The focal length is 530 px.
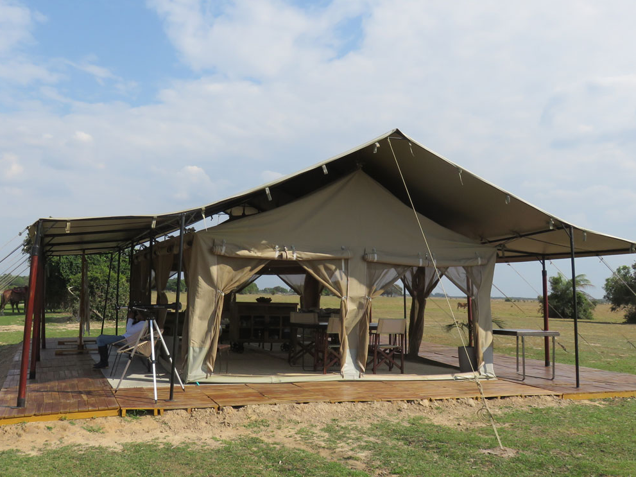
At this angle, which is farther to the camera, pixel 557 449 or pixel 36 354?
pixel 36 354

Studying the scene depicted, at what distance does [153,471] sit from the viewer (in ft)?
12.3

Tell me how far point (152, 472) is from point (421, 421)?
9.73 feet

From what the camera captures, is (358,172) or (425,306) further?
(425,306)

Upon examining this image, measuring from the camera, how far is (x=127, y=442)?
4.44m

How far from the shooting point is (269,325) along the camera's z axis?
10276mm

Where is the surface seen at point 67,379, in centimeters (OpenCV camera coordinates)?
(-325, 183, 658)

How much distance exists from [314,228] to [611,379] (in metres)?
5.16

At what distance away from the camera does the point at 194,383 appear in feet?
20.9

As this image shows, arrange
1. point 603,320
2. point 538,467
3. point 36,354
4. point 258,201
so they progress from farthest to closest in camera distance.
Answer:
point 603,320 > point 258,201 > point 36,354 > point 538,467

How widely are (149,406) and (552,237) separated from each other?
21.4 ft

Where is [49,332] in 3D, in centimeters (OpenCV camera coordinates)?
(-766, 267, 1442)

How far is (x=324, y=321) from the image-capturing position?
7987 mm

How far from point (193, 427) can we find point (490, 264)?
5.16 metres

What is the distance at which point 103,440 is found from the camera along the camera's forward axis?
4423 millimetres

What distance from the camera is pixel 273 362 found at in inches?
340

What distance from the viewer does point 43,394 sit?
5.57 meters

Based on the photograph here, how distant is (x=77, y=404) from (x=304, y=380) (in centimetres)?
287

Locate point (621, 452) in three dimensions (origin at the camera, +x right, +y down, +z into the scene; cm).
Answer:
(255, 182, 467)

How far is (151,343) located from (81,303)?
4.79m

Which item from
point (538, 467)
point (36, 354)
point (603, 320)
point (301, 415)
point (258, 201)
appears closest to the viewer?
point (538, 467)

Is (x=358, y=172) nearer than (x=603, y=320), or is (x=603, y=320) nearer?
(x=358, y=172)

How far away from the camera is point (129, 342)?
6413mm
